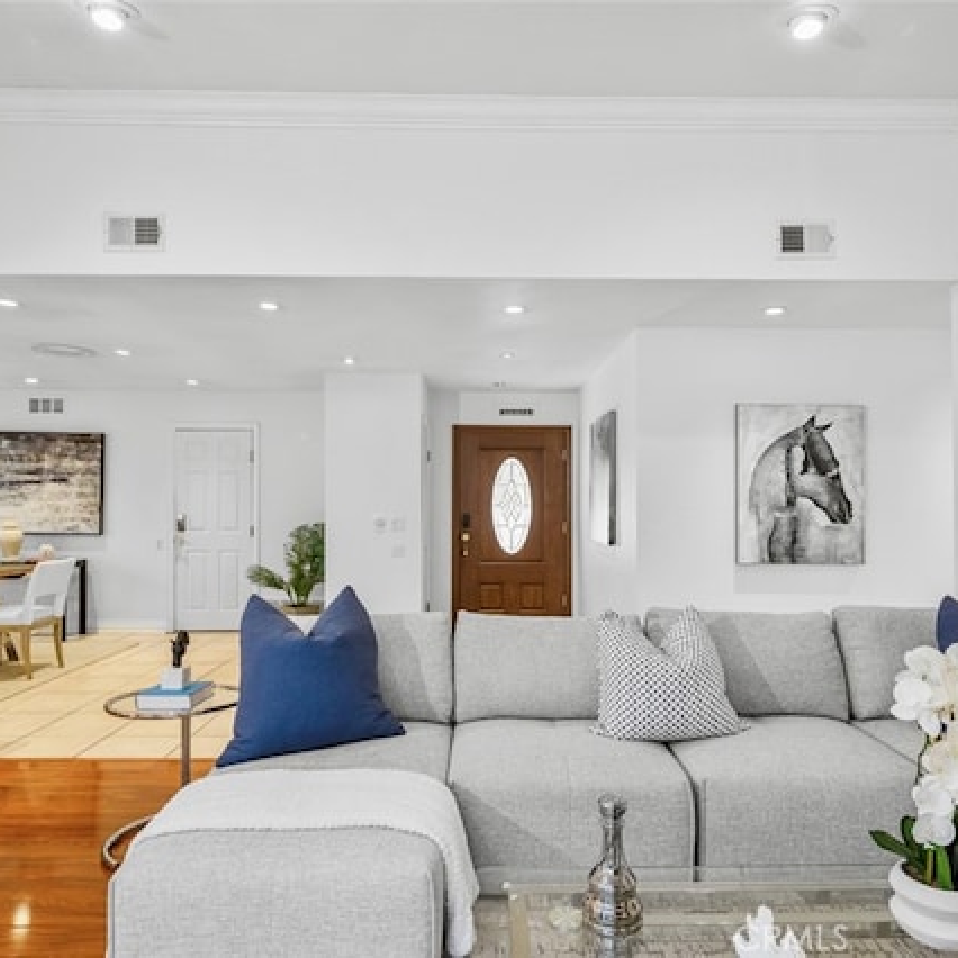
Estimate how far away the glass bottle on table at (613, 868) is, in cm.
142.9
